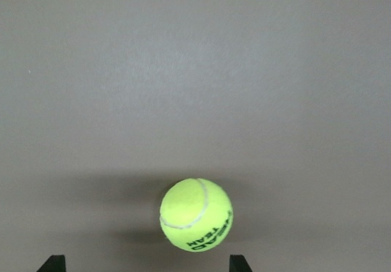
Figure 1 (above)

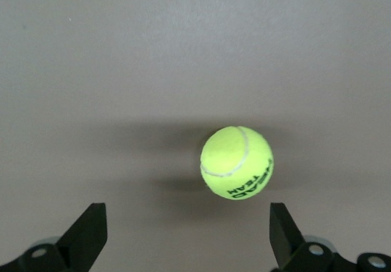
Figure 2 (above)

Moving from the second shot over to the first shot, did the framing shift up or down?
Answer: up
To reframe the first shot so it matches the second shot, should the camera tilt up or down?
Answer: down
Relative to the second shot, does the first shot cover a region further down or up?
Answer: up
